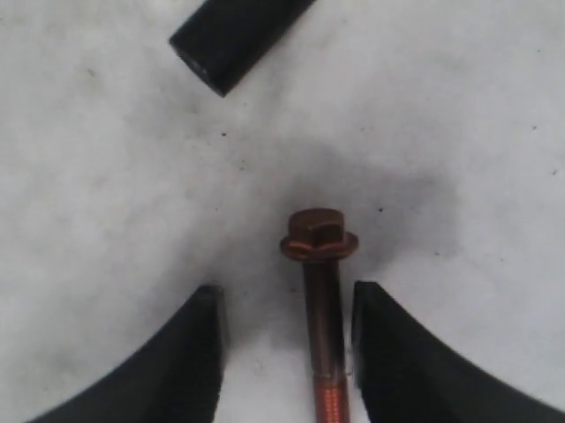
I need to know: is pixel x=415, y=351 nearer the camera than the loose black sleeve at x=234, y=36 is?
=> Yes.
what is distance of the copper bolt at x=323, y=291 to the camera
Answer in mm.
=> About 118 mm from the camera.
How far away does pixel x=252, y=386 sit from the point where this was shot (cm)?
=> 13.1 cm or so.
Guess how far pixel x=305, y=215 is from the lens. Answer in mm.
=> Somewhere near 119 mm.
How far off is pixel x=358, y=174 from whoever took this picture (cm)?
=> Pixel x=358, y=174 sits about 12.5 cm away.
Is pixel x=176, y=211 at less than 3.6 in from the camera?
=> No.
